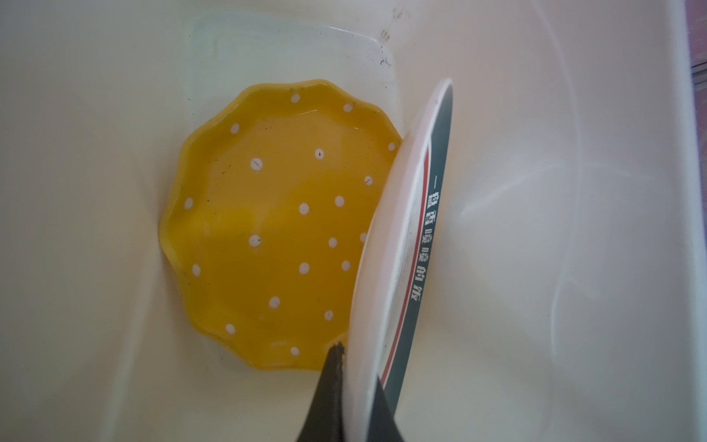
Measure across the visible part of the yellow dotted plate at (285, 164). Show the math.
True size ≈ 18.5 cm
Opposite edges: (233, 349), (308, 81)
Size in pixels = √((308 − 233)² + (349 − 81)²) = 278 px
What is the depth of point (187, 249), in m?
0.16
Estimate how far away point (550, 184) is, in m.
0.13
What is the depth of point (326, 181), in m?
0.20
